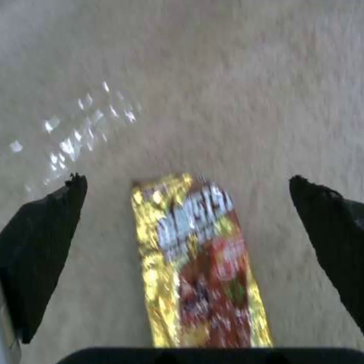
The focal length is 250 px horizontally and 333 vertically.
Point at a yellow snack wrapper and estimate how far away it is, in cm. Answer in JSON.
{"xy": [199, 267], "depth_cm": 15.5}
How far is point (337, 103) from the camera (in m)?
0.199
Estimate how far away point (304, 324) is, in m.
0.150
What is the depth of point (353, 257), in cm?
8.5
